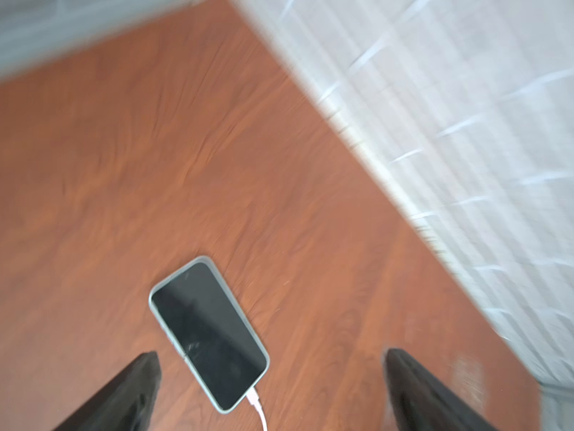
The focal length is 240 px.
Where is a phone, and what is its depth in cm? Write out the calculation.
Pixel: (197, 310)
Endpoints: (173, 273), (249, 388)
Apparent size = √((249 − 173)² + (388 − 273)²) = 138 px
Real size ≈ 15.2 cm
Distance from the camera = focal length × real size / apparent size = 240 × 15.2 / 138 = 26.4 cm
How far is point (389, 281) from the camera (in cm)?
42.5
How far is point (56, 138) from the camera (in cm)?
24.7
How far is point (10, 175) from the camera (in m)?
0.224
